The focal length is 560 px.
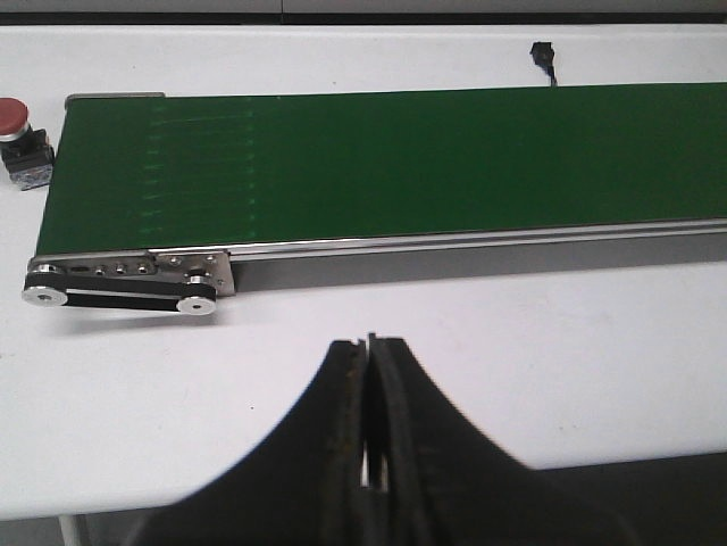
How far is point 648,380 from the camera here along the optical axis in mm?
433

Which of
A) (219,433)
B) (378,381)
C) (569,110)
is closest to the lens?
(378,381)

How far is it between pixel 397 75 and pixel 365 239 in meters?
0.261

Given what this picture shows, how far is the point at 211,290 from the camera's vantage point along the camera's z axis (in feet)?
1.329

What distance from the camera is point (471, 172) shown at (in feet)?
1.441

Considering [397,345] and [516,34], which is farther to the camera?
[516,34]

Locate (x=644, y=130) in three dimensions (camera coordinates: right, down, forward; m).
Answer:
(0.237, -0.099, 0.475)

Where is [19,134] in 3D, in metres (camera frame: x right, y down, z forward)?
(-0.270, -0.088, 0.440)

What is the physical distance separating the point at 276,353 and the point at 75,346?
14.8cm

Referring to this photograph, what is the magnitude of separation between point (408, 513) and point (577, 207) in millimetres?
395

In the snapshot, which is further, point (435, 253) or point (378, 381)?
point (435, 253)

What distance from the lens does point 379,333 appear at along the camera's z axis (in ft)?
1.446

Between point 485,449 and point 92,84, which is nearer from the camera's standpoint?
point 485,449

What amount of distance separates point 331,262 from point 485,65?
11.74 inches

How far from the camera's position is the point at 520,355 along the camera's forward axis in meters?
0.437

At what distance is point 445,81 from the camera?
59.2cm

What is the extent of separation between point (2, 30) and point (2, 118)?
22.3 centimetres

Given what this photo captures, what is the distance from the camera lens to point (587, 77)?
23.97 inches

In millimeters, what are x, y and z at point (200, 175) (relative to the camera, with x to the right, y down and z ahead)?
(-124, -54, 422)

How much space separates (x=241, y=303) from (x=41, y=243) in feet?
0.474

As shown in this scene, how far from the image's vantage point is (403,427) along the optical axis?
0.084 metres

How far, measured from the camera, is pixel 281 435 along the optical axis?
81 millimetres

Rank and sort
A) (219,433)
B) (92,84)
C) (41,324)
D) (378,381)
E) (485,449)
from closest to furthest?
1. (485,449)
2. (378,381)
3. (219,433)
4. (41,324)
5. (92,84)
